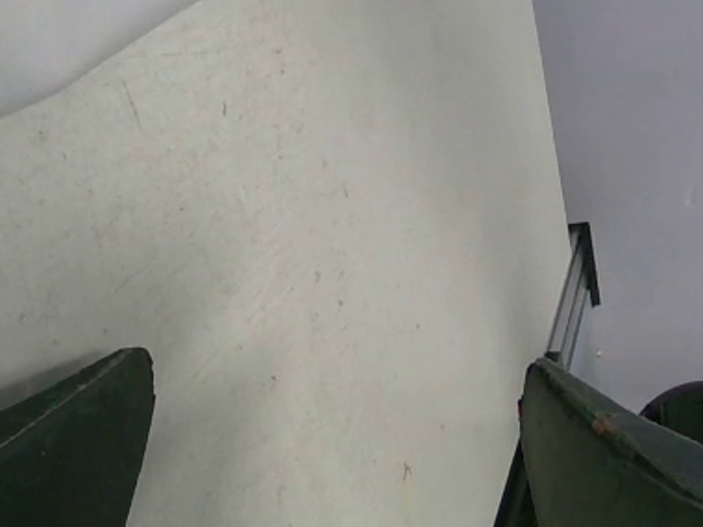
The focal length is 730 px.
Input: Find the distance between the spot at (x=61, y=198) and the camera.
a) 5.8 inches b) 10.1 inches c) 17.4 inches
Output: a
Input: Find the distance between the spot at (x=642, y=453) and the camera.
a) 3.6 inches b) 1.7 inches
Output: a
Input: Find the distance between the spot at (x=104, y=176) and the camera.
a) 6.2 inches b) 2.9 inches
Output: a
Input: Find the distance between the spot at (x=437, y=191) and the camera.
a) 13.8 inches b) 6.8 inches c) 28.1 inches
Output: a
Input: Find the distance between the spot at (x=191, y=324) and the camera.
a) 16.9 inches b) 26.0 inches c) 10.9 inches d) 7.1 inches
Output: d
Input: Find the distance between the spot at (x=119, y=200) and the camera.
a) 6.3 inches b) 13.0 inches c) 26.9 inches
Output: a
